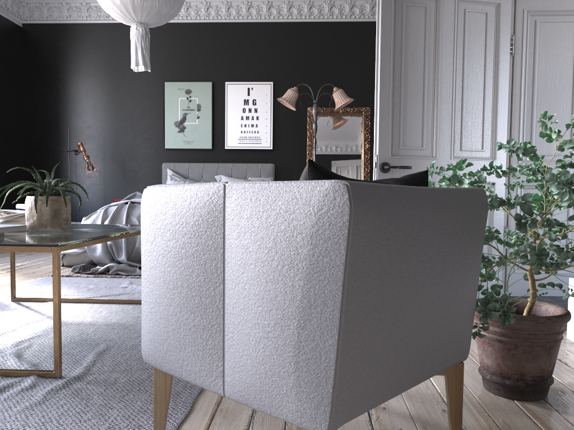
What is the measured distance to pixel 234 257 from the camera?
122 centimetres

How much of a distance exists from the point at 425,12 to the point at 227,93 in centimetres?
471

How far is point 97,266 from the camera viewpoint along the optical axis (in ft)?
16.4

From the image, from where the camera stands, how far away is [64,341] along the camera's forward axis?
101 inches

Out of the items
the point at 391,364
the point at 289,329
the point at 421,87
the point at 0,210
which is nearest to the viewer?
the point at 289,329

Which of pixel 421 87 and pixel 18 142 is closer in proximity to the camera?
pixel 421 87

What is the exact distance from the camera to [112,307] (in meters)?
3.39

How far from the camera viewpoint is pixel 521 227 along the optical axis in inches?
57.3

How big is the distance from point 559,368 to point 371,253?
5.67 feet

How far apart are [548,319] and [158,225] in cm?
142

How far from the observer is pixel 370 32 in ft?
25.4

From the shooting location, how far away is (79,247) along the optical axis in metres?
2.22

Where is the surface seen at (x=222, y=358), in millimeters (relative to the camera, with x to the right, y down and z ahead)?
(-165, 342, 1269)

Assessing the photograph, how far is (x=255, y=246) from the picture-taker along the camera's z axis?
3.79 ft

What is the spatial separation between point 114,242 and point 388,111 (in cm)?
309

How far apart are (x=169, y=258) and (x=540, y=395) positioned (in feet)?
4.94

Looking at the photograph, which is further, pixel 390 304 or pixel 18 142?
pixel 18 142

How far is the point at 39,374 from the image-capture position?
6.77ft

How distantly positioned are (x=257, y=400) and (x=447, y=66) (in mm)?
3166

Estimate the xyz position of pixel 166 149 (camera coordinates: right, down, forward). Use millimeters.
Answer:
(-1946, -1212, 8006)

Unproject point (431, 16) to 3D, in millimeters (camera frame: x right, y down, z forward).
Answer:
(1048, -1515, 3608)

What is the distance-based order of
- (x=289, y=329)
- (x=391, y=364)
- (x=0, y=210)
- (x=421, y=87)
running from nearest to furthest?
(x=289, y=329)
(x=391, y=364)
(x=0, y=210)
(x=421, y=87)
